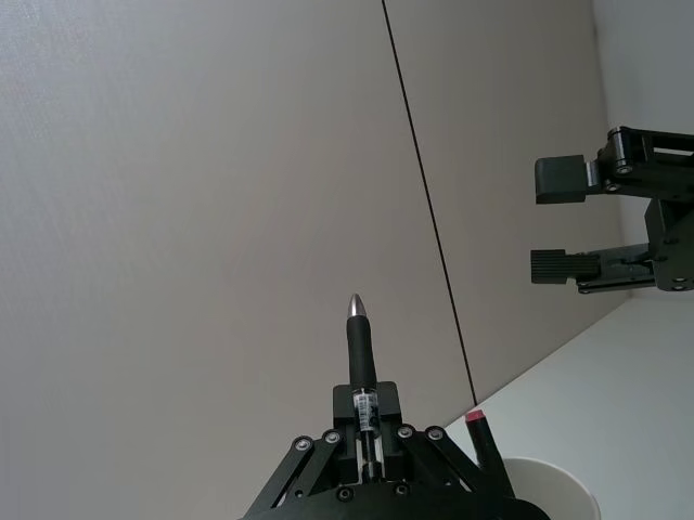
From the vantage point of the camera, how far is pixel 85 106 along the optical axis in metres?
0.33

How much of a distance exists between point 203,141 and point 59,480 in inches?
11.56

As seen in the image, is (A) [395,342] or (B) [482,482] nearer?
(B) [482,482]

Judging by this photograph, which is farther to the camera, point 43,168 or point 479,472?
point 43,168

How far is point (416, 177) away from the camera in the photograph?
19.87 inches

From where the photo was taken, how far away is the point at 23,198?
312 mm

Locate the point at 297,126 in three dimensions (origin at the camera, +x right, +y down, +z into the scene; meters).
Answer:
(-0.051, -0.128, 0.428)

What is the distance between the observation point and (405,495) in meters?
0.11

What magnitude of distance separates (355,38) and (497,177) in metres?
0.26

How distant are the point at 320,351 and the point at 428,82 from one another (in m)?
0.34

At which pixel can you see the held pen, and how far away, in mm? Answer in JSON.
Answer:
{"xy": [359, 359], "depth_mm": 170}

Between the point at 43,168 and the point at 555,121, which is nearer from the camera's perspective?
the point at 43,168

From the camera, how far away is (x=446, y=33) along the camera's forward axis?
1.711 feet

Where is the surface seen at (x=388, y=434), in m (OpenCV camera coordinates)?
(0.014, 0.062, 0.145)

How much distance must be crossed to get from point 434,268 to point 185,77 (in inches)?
13.14

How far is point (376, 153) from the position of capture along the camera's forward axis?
1.561 feet

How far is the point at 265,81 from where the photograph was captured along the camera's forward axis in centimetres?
41.1

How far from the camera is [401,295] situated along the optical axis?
0.49 metres
